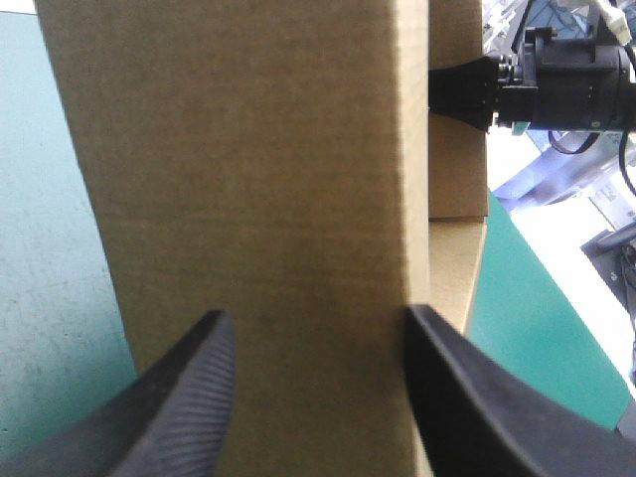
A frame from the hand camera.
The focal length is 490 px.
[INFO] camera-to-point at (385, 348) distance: 4.8 inches
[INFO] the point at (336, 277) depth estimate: 4.7 inches
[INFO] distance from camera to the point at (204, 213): 5.0 inches
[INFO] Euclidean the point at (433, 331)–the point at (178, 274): 2.9 inches
